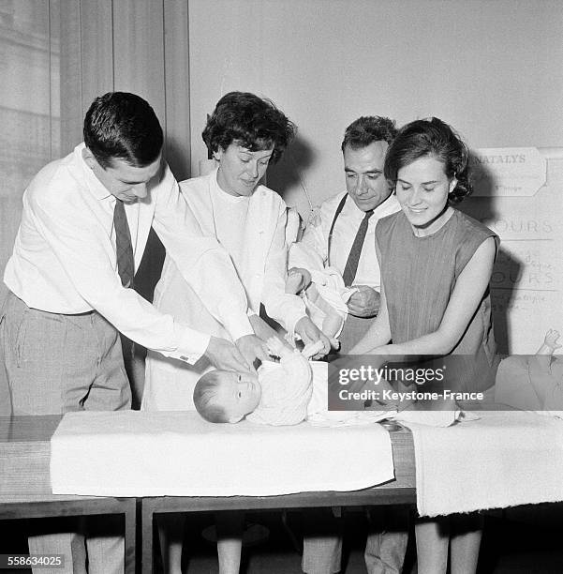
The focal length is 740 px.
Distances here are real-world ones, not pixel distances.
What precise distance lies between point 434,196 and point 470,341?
484 millimetres

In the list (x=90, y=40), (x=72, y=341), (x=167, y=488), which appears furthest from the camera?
(x=90, y=40)

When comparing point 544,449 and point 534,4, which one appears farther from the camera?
point 534,4

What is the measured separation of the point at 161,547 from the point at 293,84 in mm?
2430

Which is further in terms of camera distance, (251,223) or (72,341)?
(251,223)

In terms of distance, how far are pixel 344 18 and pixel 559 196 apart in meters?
1.47

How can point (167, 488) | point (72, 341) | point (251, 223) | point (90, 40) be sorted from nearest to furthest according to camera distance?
point (167, 488) < point (72, 341) < point (251, 223) < point (90, 40)

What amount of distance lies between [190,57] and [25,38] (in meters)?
0.85

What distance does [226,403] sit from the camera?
6.86 ft

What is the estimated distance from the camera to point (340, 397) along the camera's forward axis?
2.23 m

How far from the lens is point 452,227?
238cm

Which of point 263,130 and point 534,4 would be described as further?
point 534,4

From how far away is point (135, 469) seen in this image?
1907 millimetres

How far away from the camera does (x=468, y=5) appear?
3898 mm

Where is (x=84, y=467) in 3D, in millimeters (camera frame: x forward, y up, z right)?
(1897, -460, -502)

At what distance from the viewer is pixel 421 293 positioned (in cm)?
242

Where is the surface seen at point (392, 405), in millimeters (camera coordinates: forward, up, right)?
(2238, -357, 333)

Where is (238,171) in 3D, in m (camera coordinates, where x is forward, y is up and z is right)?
(2.72, 0.42, -0.16)

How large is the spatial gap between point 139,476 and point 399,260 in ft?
3.65

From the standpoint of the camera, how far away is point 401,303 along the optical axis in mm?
2480

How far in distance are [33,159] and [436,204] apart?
2.03 m

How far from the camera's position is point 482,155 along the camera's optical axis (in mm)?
3895

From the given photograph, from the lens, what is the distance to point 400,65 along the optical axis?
393 cm
